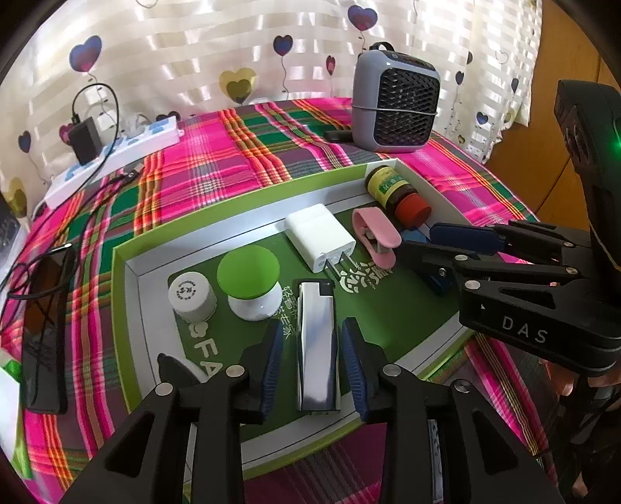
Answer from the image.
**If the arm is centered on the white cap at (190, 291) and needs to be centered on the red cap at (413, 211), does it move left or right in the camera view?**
right

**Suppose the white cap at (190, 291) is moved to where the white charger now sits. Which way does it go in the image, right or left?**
right

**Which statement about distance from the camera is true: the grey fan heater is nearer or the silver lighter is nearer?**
the silver lighter is nearer

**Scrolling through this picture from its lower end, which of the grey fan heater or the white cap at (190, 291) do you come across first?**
the white cap

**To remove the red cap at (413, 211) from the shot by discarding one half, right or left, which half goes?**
right

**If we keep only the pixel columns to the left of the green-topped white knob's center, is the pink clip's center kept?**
no

